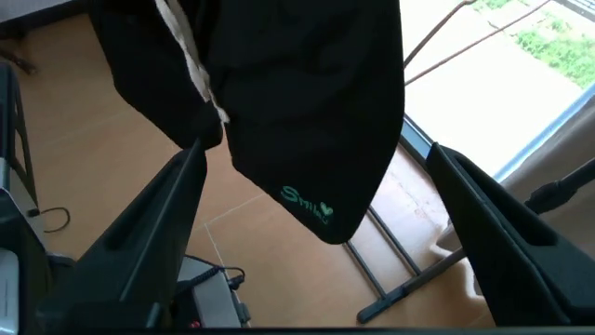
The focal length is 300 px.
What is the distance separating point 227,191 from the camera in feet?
4.37

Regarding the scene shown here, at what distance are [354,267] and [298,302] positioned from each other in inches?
9.76

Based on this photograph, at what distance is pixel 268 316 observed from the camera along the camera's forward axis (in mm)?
1076

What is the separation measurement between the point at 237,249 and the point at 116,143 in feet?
2.75

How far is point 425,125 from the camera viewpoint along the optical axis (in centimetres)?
134.5

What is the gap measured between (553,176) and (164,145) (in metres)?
1.46

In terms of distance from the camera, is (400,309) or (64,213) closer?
(400,309)

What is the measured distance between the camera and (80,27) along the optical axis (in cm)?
196.6

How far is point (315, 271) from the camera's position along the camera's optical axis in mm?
1151

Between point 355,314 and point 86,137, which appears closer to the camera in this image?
point 355,314

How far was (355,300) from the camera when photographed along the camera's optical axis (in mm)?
1094

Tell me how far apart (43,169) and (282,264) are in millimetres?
1225

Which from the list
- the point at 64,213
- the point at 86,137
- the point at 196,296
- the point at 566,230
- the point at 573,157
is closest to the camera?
the point at 573,157

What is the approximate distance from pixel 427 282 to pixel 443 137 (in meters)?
0.61

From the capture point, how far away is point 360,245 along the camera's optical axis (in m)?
1.19

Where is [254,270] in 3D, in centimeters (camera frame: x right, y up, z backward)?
(-15.6, -40.0, -115.9)

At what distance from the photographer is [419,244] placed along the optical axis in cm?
117.1

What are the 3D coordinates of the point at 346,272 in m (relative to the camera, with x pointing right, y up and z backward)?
(0.197, -0.402, -1.144)

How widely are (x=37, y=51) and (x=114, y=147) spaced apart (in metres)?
1.03

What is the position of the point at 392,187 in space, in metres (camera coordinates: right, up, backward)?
(0.424, -0.089, -1.296)

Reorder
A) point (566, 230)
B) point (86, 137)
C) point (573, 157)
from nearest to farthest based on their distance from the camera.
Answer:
1. point (573, 157)
2. point (566, 230)
3. point (86, 137)

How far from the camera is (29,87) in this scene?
169.2 centimetres
